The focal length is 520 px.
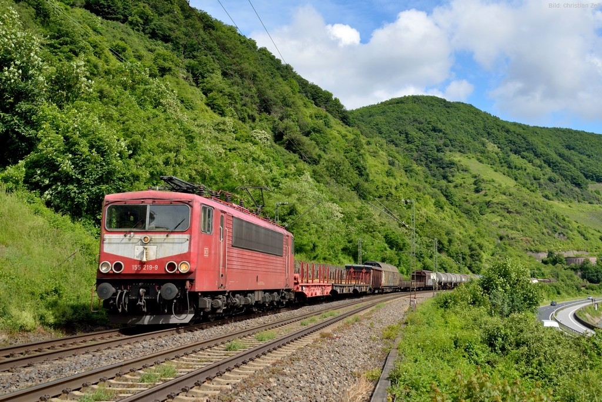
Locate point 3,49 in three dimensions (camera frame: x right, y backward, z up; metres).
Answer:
(-13.53, -23.77, 6.89)

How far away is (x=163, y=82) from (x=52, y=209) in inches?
1498

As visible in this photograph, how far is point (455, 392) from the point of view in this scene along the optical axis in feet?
28.6

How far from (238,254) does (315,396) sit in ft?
30.4

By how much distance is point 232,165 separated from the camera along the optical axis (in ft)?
150

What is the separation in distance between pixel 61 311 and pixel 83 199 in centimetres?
950

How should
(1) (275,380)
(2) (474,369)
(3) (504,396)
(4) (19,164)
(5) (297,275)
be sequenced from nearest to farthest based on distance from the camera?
(3) (504,396) → (1) (275,380) → (2) (474,369) → (4) (19,164) → (5) (297,275)

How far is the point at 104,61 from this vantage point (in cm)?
5397

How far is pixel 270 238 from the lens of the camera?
2230 centimetres

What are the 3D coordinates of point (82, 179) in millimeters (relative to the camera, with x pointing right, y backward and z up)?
(-9909, -23734, 987)

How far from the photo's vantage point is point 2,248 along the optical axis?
17.6 metres

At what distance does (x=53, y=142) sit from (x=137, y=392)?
18.3 meters

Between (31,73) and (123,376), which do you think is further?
(31,73)

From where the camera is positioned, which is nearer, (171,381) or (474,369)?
(171,381)

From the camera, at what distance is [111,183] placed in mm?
24234

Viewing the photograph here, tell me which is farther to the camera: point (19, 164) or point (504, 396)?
point (19, 164)

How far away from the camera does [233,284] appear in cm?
1758

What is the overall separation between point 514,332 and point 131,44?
235 ft

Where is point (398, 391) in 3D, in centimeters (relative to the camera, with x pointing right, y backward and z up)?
(174, -927, -337)

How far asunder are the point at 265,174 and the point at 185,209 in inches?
1696

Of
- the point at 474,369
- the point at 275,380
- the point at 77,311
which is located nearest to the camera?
the point at 275,380

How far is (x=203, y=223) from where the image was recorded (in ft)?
49.9

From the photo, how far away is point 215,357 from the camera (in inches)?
456
